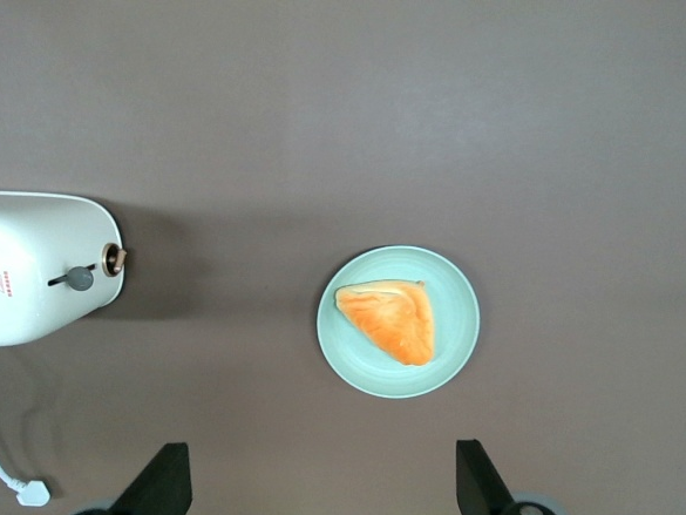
[request] If the wrist camera were remounted upside down, on which side of the gripper would the button at (79, 278) show up in its photos, left or right?
[reply] right
[request] Would the centre of the photo get closer to the toaster at (34, 270) if the toaster at (34, 270) were nudged slightly leftward?
[reply] no
